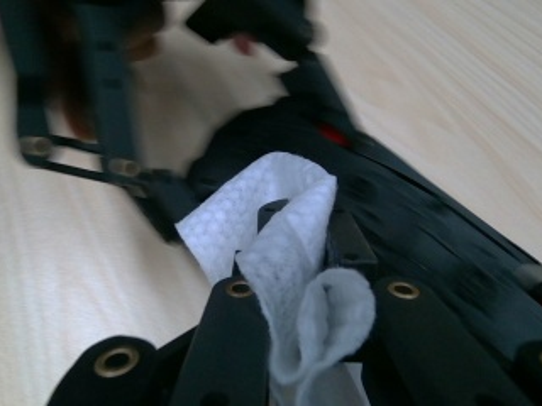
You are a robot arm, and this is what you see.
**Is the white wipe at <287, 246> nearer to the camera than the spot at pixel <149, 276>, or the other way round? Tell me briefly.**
The white wipe at <287, 246>, I think.

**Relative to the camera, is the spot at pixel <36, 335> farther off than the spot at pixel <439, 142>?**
No.

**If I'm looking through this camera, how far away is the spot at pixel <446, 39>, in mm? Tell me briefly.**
It's 231 millimeters away.

